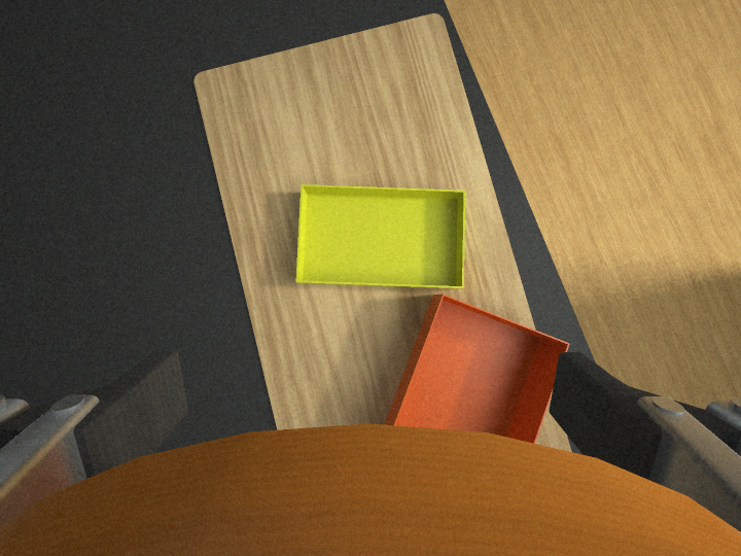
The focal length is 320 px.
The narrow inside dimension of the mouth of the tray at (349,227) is 12.0 cm.
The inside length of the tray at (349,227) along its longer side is 20.4 cm.
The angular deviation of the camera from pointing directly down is 4 deg.
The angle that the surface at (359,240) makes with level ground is 0 deg.
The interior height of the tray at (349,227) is 2.8 cm.
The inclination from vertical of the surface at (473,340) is 90 deg.
